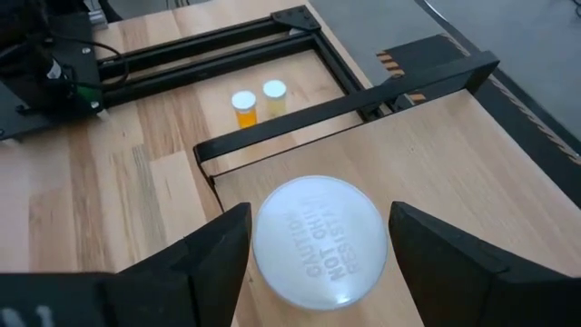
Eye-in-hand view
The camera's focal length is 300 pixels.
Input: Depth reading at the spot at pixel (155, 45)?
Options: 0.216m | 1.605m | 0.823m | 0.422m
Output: 0.422m
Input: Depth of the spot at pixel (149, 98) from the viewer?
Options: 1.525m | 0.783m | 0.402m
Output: 0.402m
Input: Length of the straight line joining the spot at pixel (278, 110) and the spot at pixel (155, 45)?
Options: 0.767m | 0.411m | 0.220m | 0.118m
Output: 0.220m
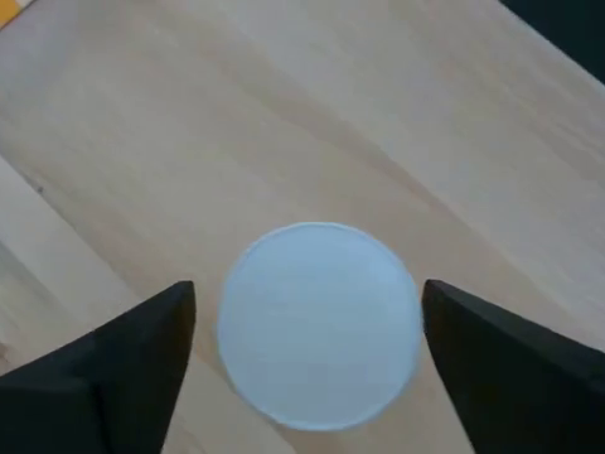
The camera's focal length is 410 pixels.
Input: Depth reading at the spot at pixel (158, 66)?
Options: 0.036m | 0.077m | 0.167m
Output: 0.167m
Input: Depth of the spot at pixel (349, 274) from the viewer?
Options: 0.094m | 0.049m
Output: 0.094m
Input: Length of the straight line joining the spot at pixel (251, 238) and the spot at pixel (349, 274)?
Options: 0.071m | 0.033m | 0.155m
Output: 0.071m
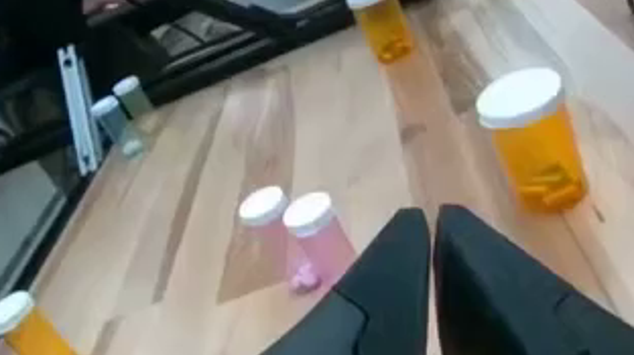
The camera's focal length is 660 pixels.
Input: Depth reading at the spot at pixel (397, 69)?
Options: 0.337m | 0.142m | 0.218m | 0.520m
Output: 0.520m
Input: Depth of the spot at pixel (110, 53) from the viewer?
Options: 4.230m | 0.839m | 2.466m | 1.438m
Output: 0.839m
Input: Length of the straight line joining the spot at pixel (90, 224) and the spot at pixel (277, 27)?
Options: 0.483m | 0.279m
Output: 0.279m
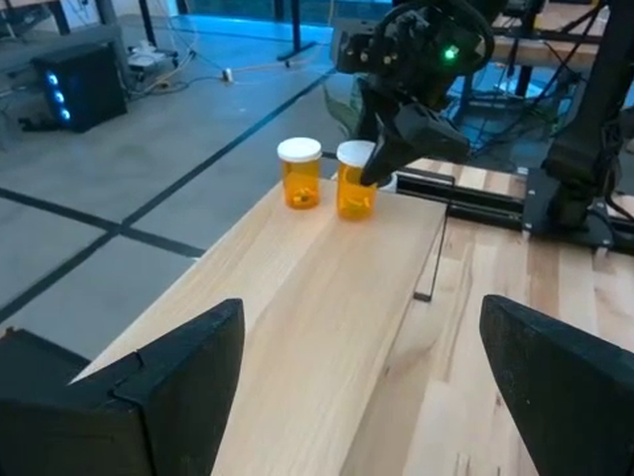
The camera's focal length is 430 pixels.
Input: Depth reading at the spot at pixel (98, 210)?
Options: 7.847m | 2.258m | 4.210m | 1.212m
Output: 2.258m
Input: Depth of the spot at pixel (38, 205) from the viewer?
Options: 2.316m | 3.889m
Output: 2.316m
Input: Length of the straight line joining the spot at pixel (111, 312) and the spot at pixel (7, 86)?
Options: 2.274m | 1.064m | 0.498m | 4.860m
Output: 2.274m
